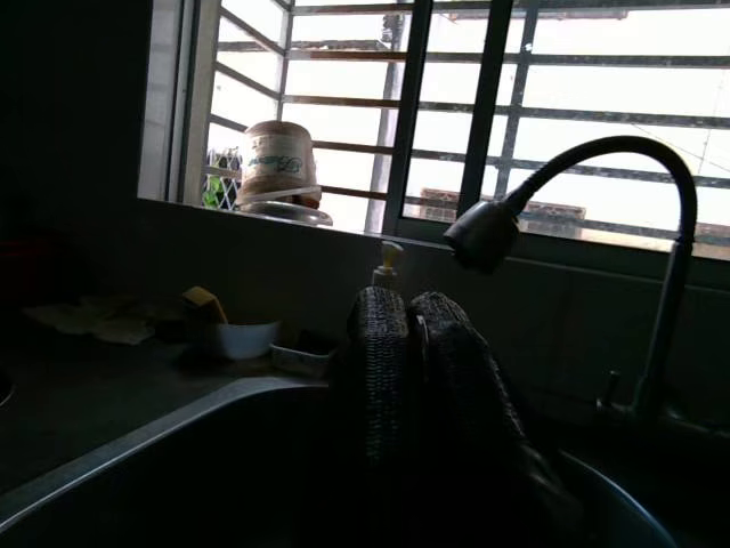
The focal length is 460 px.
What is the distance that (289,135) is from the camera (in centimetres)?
87.6

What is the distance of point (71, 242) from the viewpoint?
84.4 cm

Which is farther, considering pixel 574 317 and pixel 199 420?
pixel 574 317

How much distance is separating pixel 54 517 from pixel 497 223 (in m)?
0.375

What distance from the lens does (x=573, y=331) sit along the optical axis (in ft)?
1.765

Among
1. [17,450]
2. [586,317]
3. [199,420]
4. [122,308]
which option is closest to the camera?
[17,450]

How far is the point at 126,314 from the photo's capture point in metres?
0.719

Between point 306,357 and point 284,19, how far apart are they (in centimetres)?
80.1

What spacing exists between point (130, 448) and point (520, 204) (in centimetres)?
37.5

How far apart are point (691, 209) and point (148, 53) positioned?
31.58 inches

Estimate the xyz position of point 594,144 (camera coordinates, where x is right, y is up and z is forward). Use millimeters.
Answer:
(184, 98, 370)

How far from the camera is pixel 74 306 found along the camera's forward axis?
0.742 meters

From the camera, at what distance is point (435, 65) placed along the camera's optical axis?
67.8 cm

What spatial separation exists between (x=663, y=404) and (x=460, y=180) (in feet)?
1.221

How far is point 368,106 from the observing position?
37.73 inches

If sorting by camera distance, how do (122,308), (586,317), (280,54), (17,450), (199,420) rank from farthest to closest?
(280,54), (122,308), (586,317), (199,420), (17,450)

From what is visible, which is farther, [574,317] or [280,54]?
[280,54]

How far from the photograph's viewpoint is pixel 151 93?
2.579 ft

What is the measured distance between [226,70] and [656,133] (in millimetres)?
779

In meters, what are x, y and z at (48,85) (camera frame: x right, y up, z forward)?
(-0.576, 0.331, 0.844)

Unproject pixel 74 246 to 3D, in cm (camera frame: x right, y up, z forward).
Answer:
(-53.1, 3.9, 84.5)

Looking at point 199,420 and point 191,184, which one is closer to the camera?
point 199,420

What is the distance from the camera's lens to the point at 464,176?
640 mm
